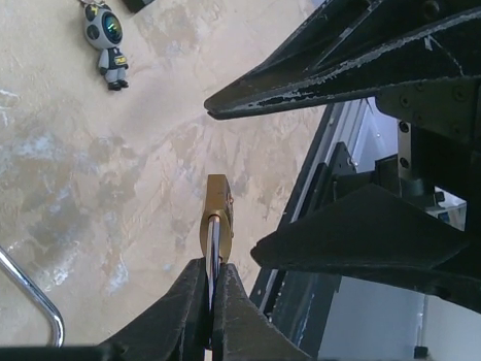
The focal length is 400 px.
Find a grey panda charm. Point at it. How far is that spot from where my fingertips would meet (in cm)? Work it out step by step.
Where the fingertips would meet: pixel (211, 267), depth ≈ 14.8 cm
Grey panda charm: pixel (102, 32), depth ≈ 27.0 cm
Forward = object depth - fingertip depth = 27.0 - 14.8 = 12.2 cm
Right of the fingertips ≈ -8.1 cm
Down from the fingertips ≈ -13.8 cm
Straight-line distance = sqrt(forward^2 + right^2 + down^2) = sqrt(12.2^2 + (-8.1)^2 + (-13.8)^2) = 20.1 cm
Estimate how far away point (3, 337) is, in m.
0.217
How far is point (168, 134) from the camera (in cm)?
33.9
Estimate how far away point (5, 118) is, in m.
0.232
